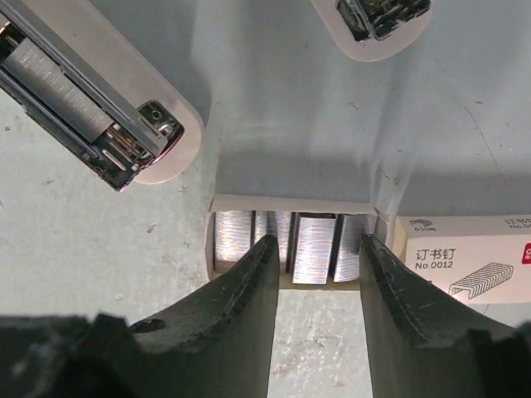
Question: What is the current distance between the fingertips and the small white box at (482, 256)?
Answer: Around 5.6cm to the small white box at (482, 256).

